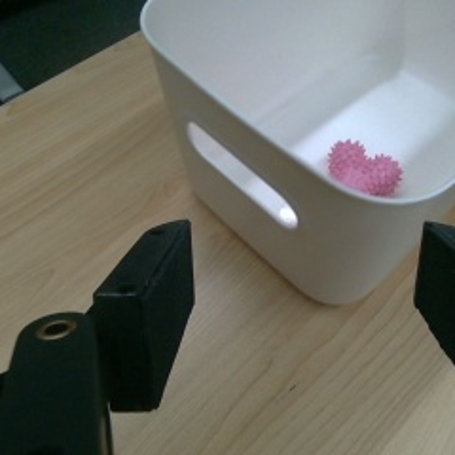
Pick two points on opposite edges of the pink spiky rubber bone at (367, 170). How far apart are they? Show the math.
Physical size ~ 5.4 cm
Edge pixels: (331, 154), (396, 184)
Size in pixels = sqrt((396 - 331)**2 + (184 - 154)**2) = 72 px
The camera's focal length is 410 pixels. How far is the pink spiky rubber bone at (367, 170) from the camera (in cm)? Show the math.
Distance from the camera = focal length * physical size / size in pixels = 410 * 5.4 / 72 = 30.8 cm
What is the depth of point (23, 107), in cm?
37.1
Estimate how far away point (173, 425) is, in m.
0.250
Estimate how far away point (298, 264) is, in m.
0.247
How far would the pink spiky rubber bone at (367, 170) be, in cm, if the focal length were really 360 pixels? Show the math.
Distance from the camera = focal length * physical size / size in pixels = 360 * 5.4 / 72 = 27.0 cm
